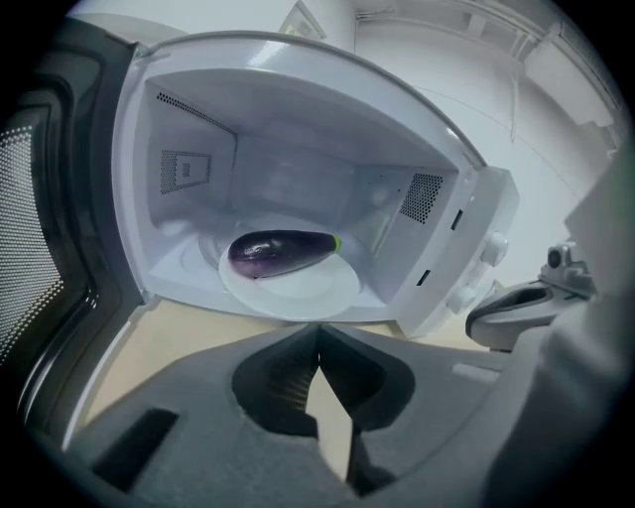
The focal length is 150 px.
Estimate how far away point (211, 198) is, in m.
0.260
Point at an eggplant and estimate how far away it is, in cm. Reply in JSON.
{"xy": [282, 250], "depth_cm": 14.1}
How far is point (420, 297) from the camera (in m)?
0.170
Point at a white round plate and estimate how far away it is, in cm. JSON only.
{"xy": [297, 291], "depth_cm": 14.6}
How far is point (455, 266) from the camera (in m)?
0.133
